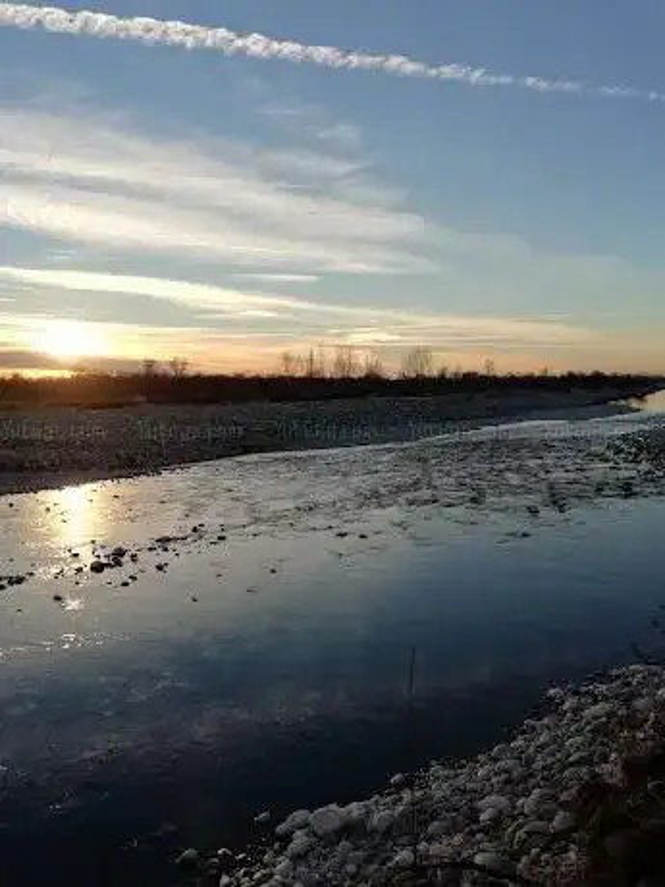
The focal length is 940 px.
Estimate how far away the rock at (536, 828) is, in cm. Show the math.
Endpoints: (522, 829), (549, 829)
True size: about 22.7 cm
Size in pixels = 549 - 522 = 27 px
Distance from the camera = focal length * true size / size in pixels = 940 * 22.7 / 27 = 790.3 cm
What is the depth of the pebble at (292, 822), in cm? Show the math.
Endpoints: (274, 832), (311, 813)
True size: about 38.2 cm
Size in pixels = sqrt((311 - 274)^2 + (832 - 813)^2) = 42 px
Distance from the camera = focal length * true size / size in pixels = 940 * 38.2 / 42 = 855.0 cm
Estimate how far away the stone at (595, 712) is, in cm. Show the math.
Endpoints: (583, 717), (612, 705)
True size: about 36.3 cm
Size in pixels = sqrt((612 - 583)^2 + (717 - 705)^2) = 31 px
Distance from the camera = focal length * true size / size in pixels = 940 * 36.3 / 31 = 1100.7 cm
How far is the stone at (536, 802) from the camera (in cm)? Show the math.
Endpoints: (536, 788), (536, 815)
True size: about 23.6 cm
Size in pixels = 815 - 788 = 27 px
Distance from the camera = focal length * true size / size in pixels = 940 * 23.6 / 27 = 821.6 cm
